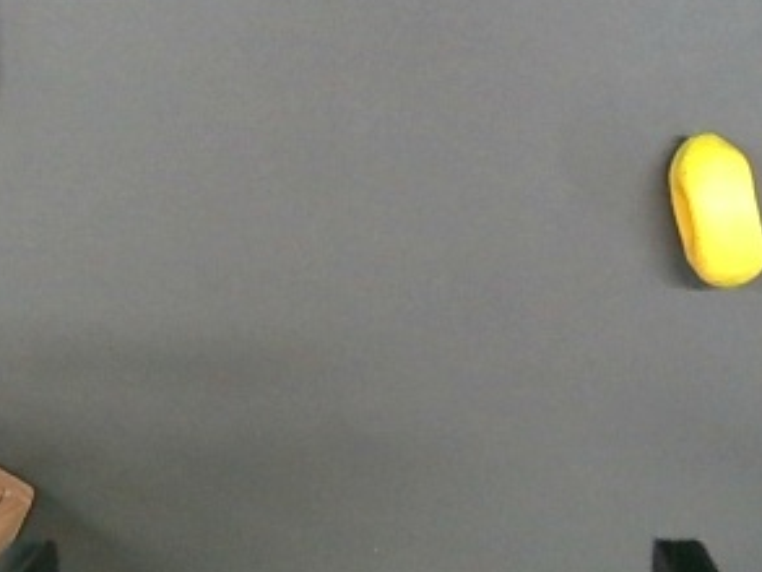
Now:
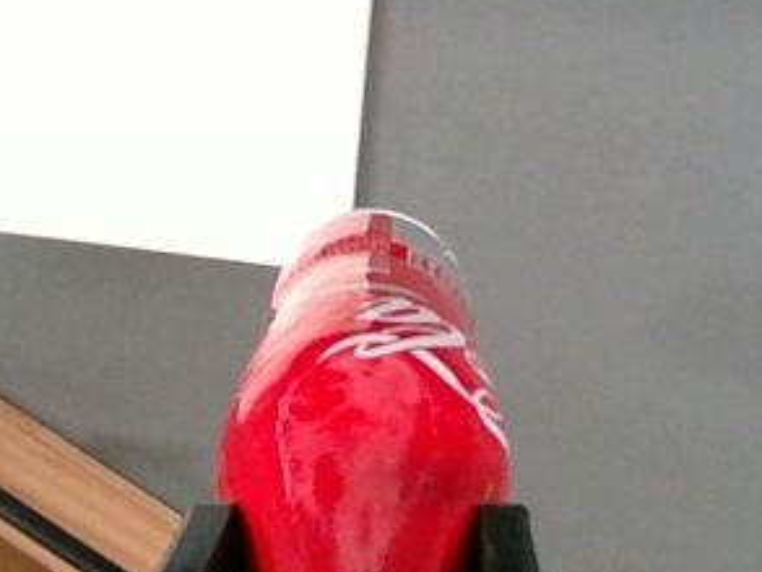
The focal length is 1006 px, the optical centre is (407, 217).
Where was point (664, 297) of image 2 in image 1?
[282, 119]
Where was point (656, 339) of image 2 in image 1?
[282, 161]
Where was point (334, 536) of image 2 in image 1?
out of view
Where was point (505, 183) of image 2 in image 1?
[116, 22]
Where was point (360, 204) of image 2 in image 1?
out of view
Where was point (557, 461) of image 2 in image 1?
[208, 295]
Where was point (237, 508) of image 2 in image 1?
on the gripper
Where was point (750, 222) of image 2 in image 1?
[351, 35]
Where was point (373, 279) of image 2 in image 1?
out of view
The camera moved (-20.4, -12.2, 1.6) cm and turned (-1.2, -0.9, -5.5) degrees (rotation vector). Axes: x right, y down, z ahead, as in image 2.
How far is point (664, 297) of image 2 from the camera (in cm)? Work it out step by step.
In image 1: (282, 119)
Lens distortion: small
With the camera's turn undone = (282, 119) rotated by (1.2, 0.9, 5.5) degrees = (309, 87)
Shift in x = 309 - 664 = -355 px
Pixels from centre = 309 - 407 = -98 px
Depth = (focal length * move right - pixels from centre * move ahead) / shift = (1006 * (-20.4) - (-98) * 1.6) / (-355) = (-20522.4 - (-156.8)) / (-355) = -20365.6 / (-355) = 57.4 cm
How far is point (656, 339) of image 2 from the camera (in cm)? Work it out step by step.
In image 1: (282, 161)
Lens distortion: small
With the camera's turn undone = (282, 161) rotated by (1.2, 0.9, 5.5) degrees = (305, 129)
Shift in x = 305 - 656 = -351 px
Pixels from centre = 305 - 407 = -102 px
Depth = (focal length * move right - pixels from centre * move ahead) / shift = (1006 * (-20.4) - (-102) * 1.6) / (-351) = (-20522.4 - (-163.2)) / (-351) = -20359.2 / (-351) = 58.0 cm
